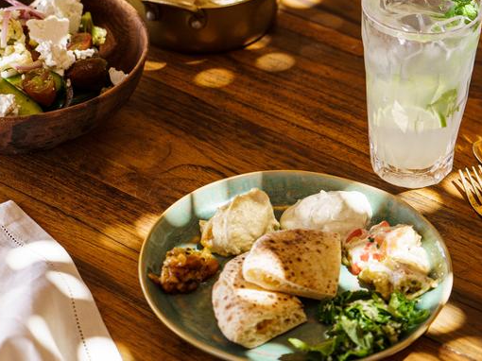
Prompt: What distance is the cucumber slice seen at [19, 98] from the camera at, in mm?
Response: Estimated at 954 mm.

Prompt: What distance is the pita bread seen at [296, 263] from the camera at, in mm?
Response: Estimated at 840 mm.

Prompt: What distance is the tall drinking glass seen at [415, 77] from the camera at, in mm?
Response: Estimated at 903 mm.

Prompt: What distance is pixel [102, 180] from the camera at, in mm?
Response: Estimated at 972 mm.

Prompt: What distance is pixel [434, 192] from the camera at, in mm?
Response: Estimated at 957 mm.

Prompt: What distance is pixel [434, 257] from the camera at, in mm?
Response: Estimated at 873 mm.

